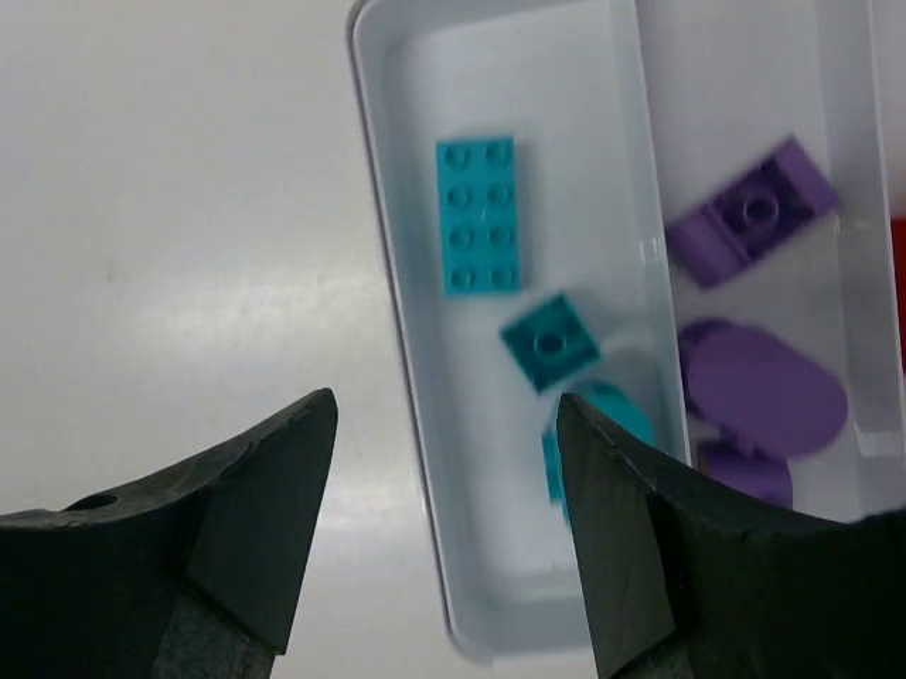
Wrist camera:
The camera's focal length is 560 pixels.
Does a forward move of 70 millimetres take the gripper's fingertips past the teal two-by-four lego near x=476, y=169? Answer yes or no.
No.
In the wrist camera image, does the purple brick near x=756, y=212 need to be moved right or left to be at the teal two-by-four lego near x=476, y=169?
left
